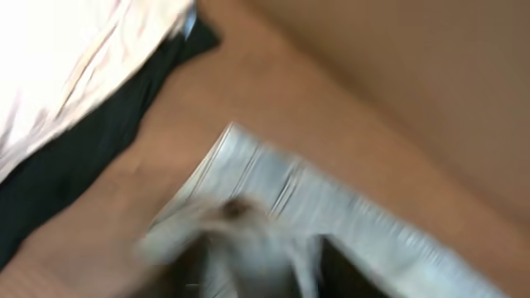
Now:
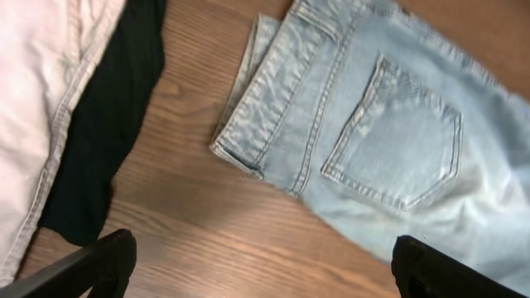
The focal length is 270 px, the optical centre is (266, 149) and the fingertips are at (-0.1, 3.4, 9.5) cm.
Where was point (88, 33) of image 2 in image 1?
[74, 100]
